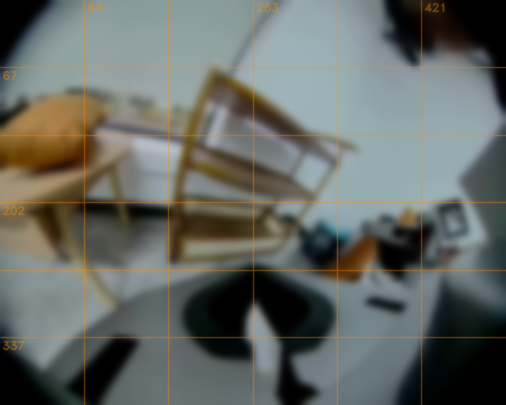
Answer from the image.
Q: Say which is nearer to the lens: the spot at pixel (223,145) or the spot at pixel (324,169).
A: the spot at pixel (223,145)
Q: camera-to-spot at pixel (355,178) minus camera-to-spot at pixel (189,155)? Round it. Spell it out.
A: fifty-four centimetres
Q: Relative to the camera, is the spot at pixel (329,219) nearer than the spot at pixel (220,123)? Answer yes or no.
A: no
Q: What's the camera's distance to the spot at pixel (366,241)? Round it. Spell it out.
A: thirty-six centimetres
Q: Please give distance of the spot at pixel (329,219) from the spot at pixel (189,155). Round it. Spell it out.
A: one hundred eight centimetres
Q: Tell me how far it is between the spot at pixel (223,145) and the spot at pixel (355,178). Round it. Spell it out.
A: ninety-nine centimetres
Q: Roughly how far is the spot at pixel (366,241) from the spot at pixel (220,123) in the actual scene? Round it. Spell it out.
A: seventy-six centimetres
